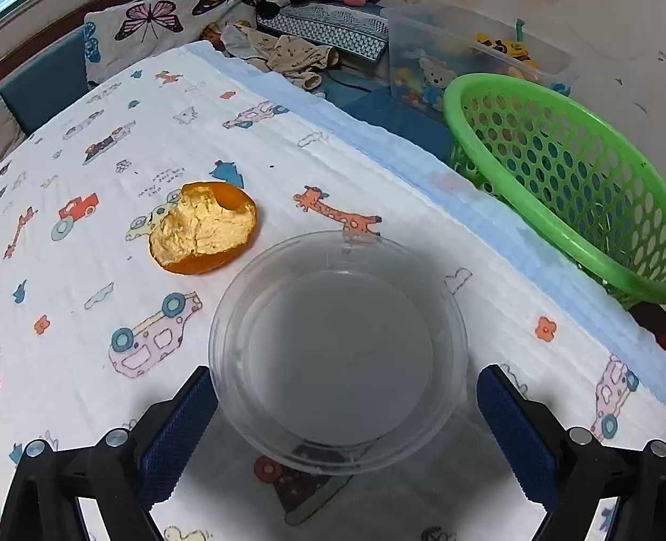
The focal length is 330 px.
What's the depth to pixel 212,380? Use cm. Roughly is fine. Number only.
11

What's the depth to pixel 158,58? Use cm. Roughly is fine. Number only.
32

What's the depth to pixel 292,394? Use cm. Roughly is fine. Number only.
12

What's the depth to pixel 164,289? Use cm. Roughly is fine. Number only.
14

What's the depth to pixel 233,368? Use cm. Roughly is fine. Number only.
13

